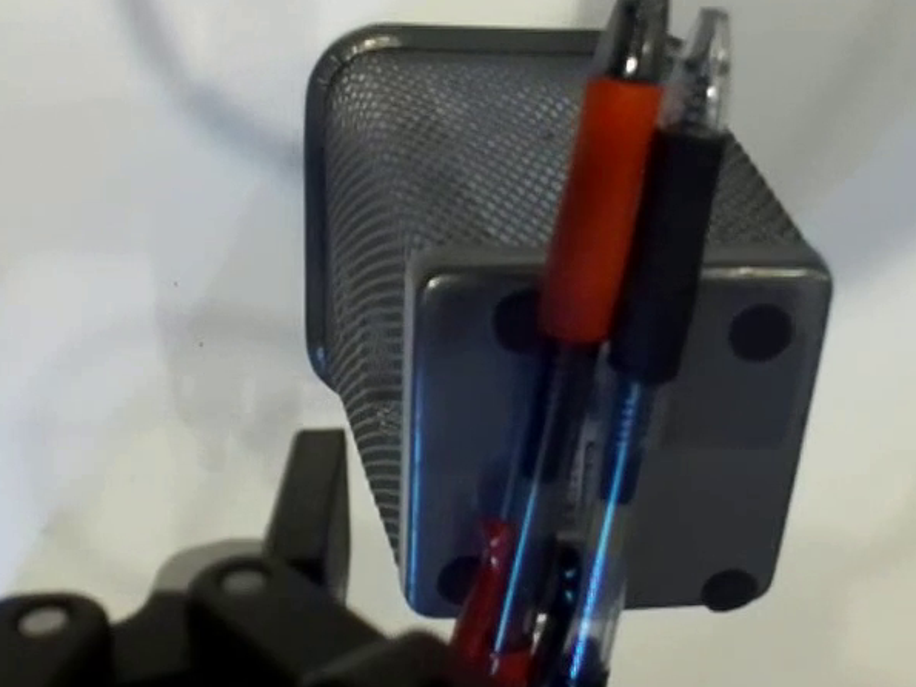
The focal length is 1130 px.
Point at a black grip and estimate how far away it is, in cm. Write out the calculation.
Position in the image: (682, 171)
Edges: (639, 379), (692, 134)
Apparent size = sqrt((692 - 639)^2 + (379 - 134)^2) = 251 px
Real size ≈ 3.7 cm
Depth = focal length * real size / apparent size = 1130 * 3.7 / 251 = 16.7 cm
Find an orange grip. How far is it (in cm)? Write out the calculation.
Position in the image: (621, 105)
Edges: (567, 343), (627, 81)
Apparent size = sqrt((627 - 567)^2 + (343 - 81)^2) = 269 px
Real size ≈ 3.9 cm
Depth = focal length * real size / apparent size = 1130 * 3.9 / 269 = 16.4 cm
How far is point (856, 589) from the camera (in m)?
0.356
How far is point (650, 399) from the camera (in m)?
0.175
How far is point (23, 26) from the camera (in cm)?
24.9
